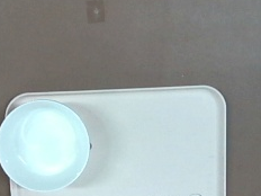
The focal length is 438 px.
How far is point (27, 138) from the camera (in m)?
0.59
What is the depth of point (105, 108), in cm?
60.7
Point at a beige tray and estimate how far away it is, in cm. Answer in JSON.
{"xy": [171, 153], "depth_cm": 61.8}
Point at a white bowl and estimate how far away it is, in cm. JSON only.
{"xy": [44, 144], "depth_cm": 59.6}
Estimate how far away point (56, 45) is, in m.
0.59
